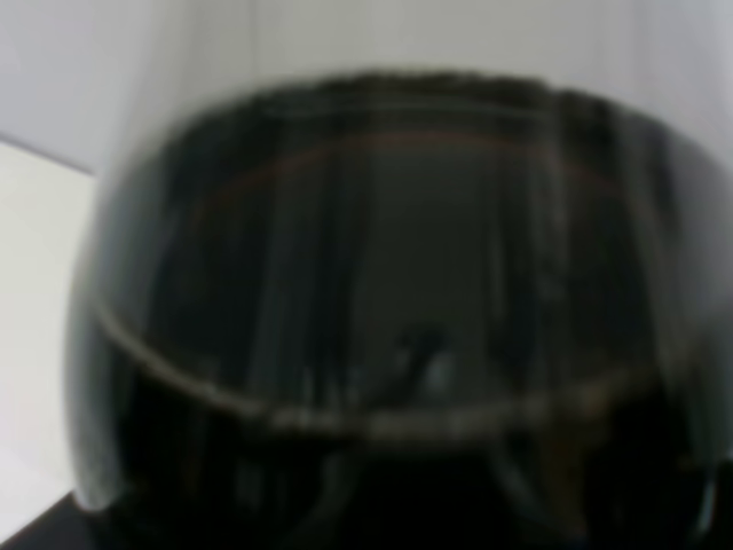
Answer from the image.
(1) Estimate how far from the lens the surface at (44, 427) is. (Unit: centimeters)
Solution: About 40 cm from the camera.
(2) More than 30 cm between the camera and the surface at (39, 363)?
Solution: yes
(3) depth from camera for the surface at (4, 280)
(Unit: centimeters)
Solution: Close to 52 cm.
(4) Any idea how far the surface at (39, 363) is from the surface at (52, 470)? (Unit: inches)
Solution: Approximately 4 in.
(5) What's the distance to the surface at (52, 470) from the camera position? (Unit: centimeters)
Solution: Around 38 cm.
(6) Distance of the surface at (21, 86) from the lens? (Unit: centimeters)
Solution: The camera is 58 cm from the surface at (21, 86).
